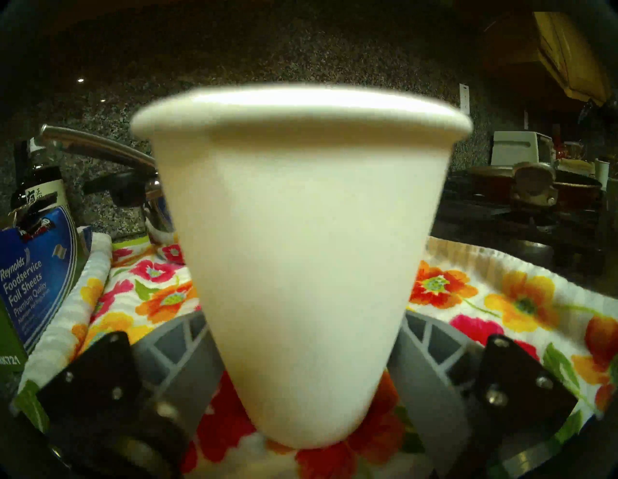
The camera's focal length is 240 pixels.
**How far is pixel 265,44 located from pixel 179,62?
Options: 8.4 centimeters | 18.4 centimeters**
18.4 centimeters

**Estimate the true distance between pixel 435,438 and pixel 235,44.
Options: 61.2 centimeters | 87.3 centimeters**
61.2 centimeters

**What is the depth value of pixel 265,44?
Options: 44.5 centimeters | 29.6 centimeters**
44.5 centimeters

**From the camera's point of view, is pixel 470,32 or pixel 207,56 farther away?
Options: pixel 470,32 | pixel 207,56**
pixel 470,32

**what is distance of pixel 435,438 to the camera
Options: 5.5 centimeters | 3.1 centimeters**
5.5 centimeters

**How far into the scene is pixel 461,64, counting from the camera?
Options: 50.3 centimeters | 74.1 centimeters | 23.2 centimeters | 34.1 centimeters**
74.1 centimeters

